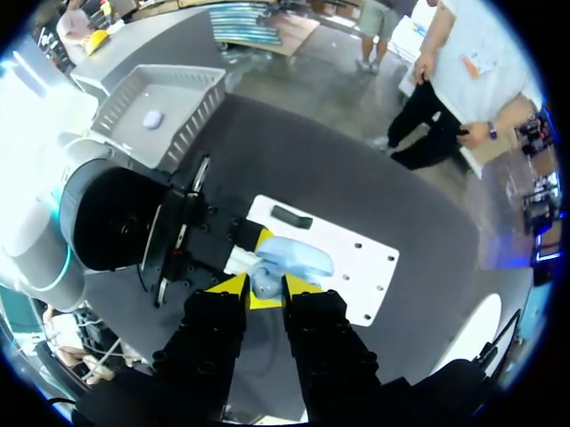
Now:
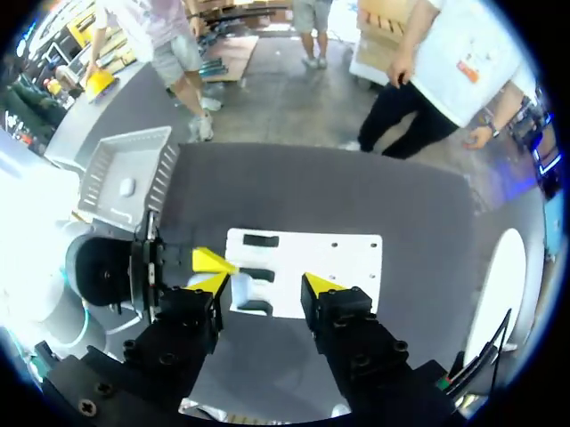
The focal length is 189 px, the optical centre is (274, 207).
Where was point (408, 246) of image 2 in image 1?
[417, 270]
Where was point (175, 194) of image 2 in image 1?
[205, 141]
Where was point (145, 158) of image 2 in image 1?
[183, 96]
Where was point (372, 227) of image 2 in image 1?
[394, 240]
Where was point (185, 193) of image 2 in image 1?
[218, 143]
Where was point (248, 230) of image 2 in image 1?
[279, 203]
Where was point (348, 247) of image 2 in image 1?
[369, 252]
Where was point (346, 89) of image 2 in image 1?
[390, 102]
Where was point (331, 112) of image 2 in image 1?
[369, 118]
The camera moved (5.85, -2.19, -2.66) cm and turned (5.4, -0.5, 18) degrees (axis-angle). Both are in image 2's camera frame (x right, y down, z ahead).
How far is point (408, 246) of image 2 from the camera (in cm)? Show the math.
Same point in image 1: (417, 270)
Lens distortion: too large to triangulate
Estimated depth ≈ 31.1 cm
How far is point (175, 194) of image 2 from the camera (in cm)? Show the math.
Same point in image 1: (205, 141)
Lens distortion: too large to triangulate
Estimated depth ≈ 38.0 cm
